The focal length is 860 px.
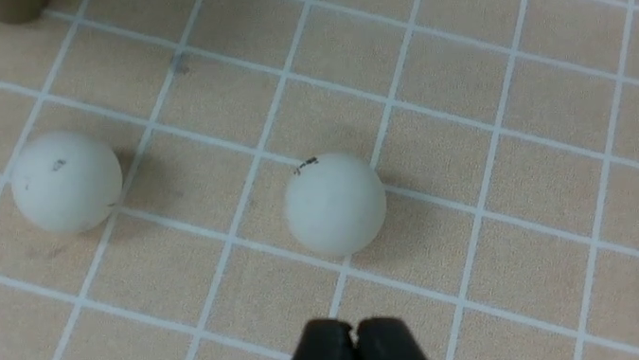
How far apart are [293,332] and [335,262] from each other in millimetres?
32

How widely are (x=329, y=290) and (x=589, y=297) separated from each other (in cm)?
10.4

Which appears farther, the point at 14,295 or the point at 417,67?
the point at 417,67

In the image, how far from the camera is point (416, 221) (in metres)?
0.353

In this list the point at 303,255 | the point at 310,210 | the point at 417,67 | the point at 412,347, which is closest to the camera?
the point at 412,347

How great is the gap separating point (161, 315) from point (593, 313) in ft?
0.556

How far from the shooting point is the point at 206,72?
1.228ft

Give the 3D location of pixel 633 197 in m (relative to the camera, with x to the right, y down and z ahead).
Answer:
(0.132, 0.007, 0.361)

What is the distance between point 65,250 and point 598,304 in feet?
0.697

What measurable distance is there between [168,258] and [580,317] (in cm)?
16.5

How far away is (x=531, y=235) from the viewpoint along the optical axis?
0.352 m

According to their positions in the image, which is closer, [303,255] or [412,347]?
[412,347]

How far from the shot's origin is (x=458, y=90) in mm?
377

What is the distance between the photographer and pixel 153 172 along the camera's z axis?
356mm

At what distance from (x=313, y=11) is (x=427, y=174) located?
0.093m

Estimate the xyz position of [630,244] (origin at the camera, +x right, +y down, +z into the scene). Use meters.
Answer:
(0.128, 0.027, 0.353)

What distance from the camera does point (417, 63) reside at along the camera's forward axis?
1.249ft

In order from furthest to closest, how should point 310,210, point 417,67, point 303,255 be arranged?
point 417,67 → point 303,255 → point 310,210

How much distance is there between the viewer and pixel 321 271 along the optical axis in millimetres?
343

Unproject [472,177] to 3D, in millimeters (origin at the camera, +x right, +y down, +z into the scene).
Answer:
(65, -1, 361)

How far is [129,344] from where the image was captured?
329 mm

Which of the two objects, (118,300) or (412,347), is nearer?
(412,347)

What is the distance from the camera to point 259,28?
0.384m
